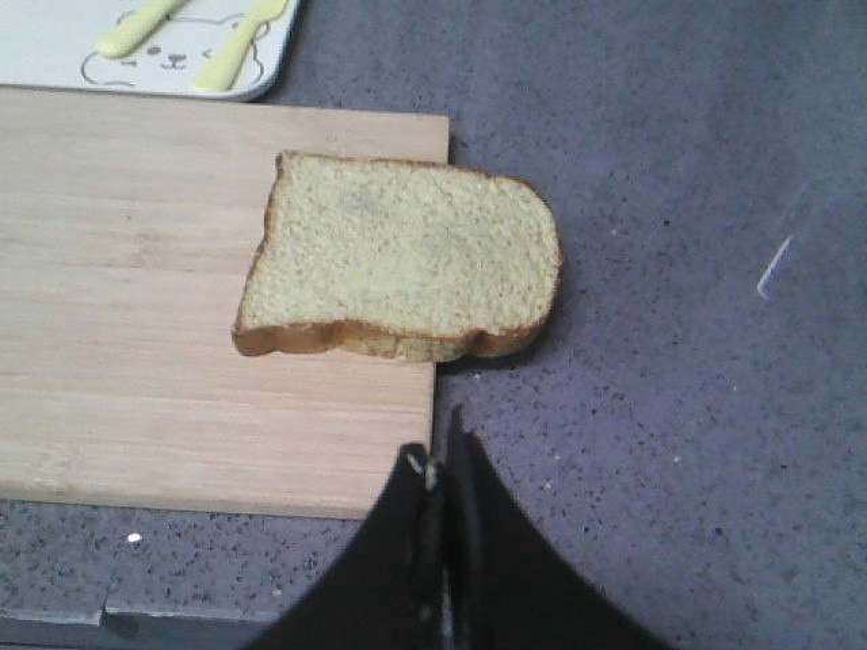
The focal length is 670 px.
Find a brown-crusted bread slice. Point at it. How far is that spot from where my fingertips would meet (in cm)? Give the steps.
Where the fingertips would meet: pixel (446, 492), depth: about 11.7 cm
Brown-crusted bread slice: pixel (389, 257), depth: about 30.4 cm
Forward = object depth - fingertip depth = 30.4 - 11.7 = 18.7 cm
Right of the fingertips: about -2.1 cm
Down from the fingertips: about -5.5 cm
Total distance = sqrt(forward^2 + right^2 + down^2) = sqrt(18.7^2 + (-2.1)^2 + (-5.5)^2) = 19.6 cm
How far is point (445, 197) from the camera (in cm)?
32.8
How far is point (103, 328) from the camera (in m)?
0.298
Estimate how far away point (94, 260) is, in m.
0.321
